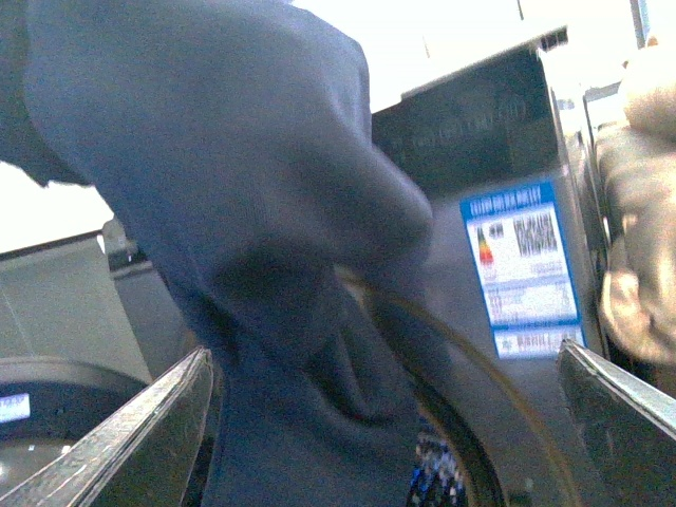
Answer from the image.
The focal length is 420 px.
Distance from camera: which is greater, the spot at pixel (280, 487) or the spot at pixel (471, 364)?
The spot at pixel (471, 364)
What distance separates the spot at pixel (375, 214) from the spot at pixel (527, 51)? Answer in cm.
~18.8 cm
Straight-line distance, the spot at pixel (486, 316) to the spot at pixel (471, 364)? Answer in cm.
~4.7 cm
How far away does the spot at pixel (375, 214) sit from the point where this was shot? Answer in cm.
~17.8 cm
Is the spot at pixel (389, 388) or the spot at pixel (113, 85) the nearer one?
The spot at pixel (113, 85)
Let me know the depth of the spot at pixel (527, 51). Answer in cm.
~27.6 cm
